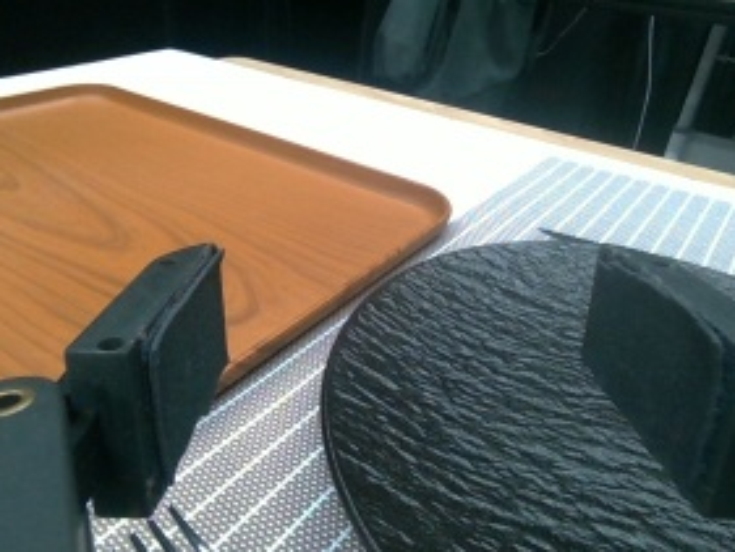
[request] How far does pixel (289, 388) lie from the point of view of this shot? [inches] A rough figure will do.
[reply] approx. 8 inches
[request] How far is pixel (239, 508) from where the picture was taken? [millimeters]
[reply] approx. 168 millimeters
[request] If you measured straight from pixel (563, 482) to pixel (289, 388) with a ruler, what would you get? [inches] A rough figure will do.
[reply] approx. 4 inches
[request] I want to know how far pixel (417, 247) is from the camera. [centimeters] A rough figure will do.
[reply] approx. 29 centimeters
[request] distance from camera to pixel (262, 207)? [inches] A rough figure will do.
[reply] approx. 13 inches
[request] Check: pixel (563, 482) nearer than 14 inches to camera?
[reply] yep
